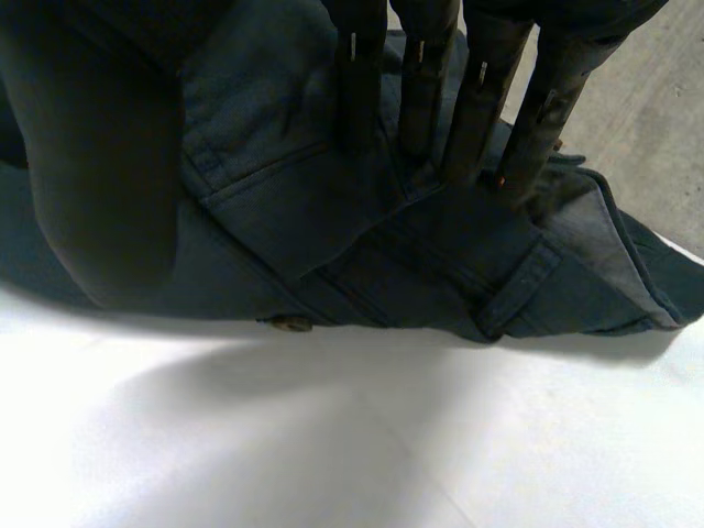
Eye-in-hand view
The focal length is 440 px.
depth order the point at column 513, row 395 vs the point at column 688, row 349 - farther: The point at column 688, row 349
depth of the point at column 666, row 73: 0.512 meters
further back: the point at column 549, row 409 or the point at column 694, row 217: The point at column 694, row 217
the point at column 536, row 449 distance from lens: 0.172 meters
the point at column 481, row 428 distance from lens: 0.172 meters
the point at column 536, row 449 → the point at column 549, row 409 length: 0.028 meters
